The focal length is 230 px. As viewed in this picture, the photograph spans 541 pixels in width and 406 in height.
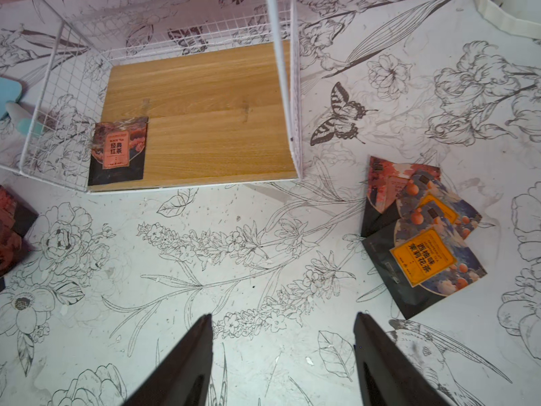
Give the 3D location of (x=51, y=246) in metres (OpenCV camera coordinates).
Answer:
(-0.300, 0.056, 0.333)

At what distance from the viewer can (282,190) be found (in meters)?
0.28

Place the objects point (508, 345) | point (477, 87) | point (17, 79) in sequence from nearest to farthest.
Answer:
1. point (508, 345)
2. point (477, 87)
3. point (17, 79)

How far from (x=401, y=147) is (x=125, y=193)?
1.192 feet

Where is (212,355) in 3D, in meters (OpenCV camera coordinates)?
(-0.024, 0.060, 0.099)

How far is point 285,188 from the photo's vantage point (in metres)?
0.28

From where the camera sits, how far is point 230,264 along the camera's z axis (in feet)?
0.91

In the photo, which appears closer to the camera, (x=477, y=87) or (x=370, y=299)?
(x=370, y=299)

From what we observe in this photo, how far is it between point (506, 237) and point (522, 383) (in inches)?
4.85

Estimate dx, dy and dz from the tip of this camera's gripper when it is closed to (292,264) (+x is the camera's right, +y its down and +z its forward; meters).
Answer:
(0.020, 0.016, 0.166)

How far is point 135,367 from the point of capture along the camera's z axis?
0.27m

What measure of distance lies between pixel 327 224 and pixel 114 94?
0.36m

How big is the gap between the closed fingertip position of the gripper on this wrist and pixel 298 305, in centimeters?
16.7

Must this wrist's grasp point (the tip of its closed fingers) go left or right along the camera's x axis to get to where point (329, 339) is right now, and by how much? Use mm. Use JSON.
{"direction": "right", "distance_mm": 56}

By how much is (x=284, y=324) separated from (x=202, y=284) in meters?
0.10

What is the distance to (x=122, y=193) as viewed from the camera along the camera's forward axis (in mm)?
324

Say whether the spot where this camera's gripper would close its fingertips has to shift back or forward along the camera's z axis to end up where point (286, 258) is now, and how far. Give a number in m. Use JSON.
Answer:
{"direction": "forward", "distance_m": 0.169}

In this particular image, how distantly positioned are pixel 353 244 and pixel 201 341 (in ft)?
0.68

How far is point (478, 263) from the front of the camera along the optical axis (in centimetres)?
21.2

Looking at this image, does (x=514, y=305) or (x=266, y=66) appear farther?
(x=266, y=66)

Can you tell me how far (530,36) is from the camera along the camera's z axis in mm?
256

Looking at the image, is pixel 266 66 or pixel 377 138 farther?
pixel 266 66

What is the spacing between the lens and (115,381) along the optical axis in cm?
27.4

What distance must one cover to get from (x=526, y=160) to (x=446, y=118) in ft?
0.30

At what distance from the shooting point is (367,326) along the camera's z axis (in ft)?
0.28

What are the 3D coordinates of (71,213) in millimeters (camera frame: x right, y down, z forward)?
(-280, 14, 339)

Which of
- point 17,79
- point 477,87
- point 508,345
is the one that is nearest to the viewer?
point 508,345
